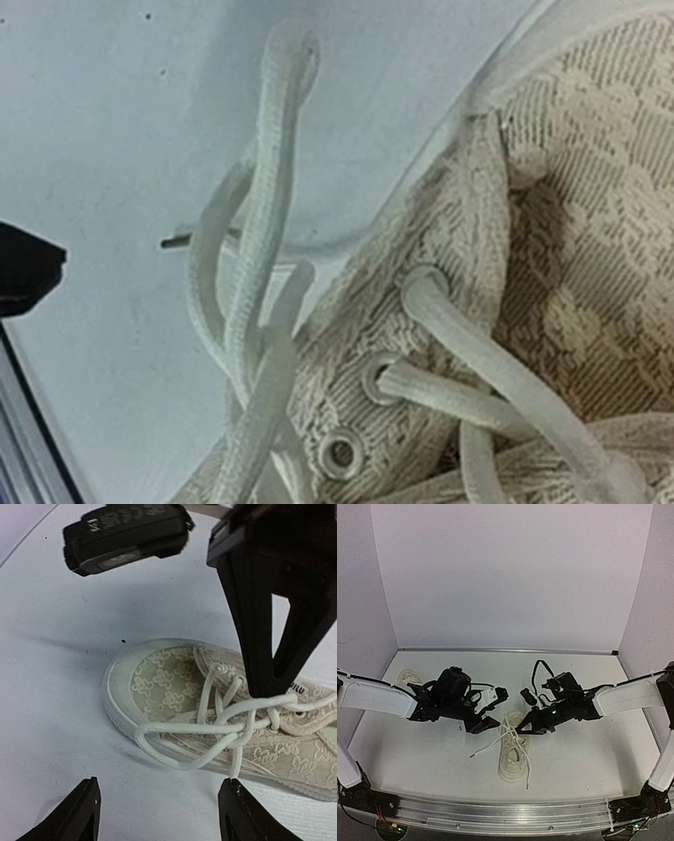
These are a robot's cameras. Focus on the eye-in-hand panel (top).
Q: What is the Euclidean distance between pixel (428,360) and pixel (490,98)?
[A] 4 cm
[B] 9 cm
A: [A] 4 cm
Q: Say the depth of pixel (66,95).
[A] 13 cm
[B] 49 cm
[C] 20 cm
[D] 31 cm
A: [D] 31 cm
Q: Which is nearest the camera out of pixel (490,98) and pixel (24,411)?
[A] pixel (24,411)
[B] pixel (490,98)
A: [B] pixel (490,98)
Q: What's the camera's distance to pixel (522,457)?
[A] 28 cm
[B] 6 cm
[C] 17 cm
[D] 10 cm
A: [D] 10 cm
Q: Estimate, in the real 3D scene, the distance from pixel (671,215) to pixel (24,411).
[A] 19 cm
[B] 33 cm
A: [B] 33 cm
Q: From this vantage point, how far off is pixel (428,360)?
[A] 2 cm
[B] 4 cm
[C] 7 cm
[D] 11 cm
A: [D] 11 cm
